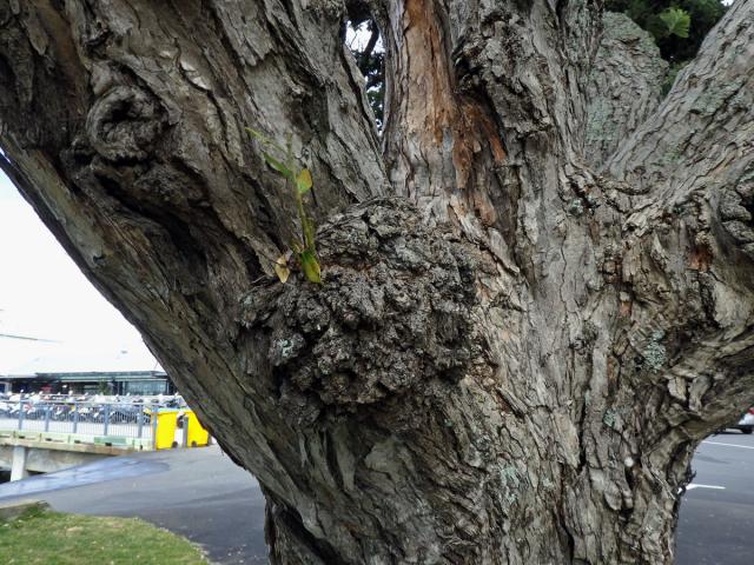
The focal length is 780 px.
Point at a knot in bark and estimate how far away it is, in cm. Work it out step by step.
Position in the image: (369, 312)
Edges: (251, 371), (470, 251)
Size in the image = sqrt((470 - 251)^2 + (371 - 251)^2) = 250 px
True size: about 36.0 cm
Depth = focal length * true size / size in the image = 780 * 36.0 / 250 = 112.3 cm
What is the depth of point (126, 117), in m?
1.104
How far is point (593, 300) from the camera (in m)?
1.416
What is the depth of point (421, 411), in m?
1.164
